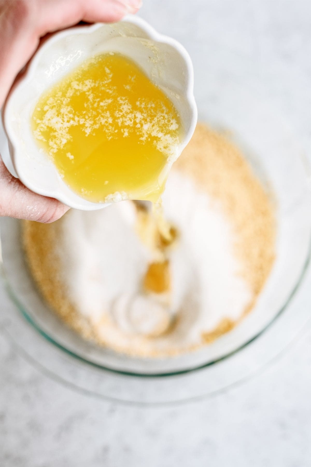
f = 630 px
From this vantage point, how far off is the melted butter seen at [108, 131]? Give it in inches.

10.6 inches

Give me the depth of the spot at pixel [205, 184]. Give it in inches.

14.3 inches

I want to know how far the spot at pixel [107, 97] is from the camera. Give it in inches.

10.6 inches

